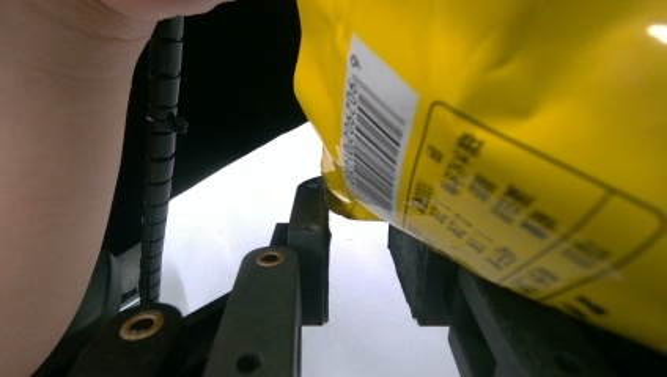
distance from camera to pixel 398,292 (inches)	9.2
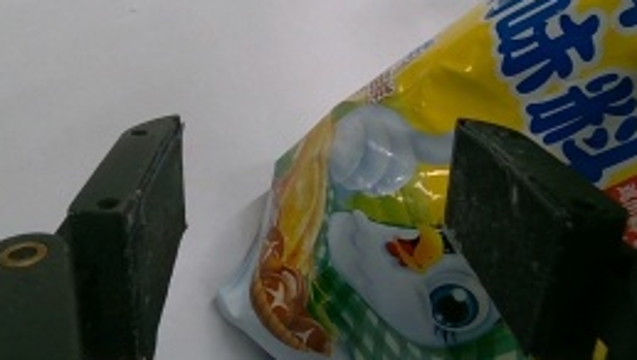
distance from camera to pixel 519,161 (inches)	3.4
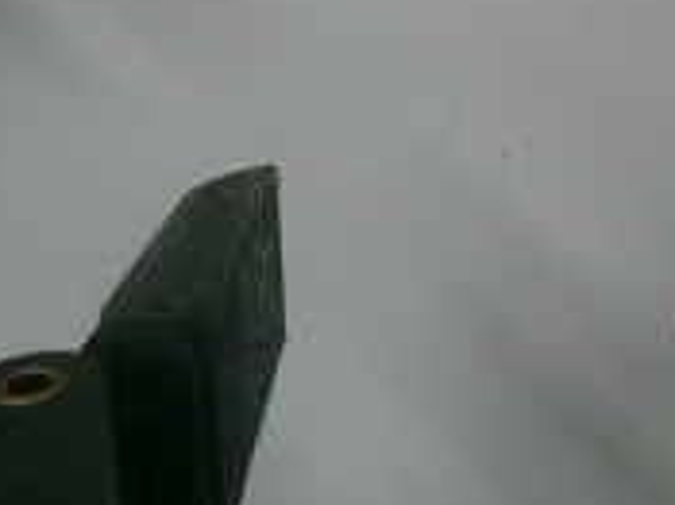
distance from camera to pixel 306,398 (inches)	6.4
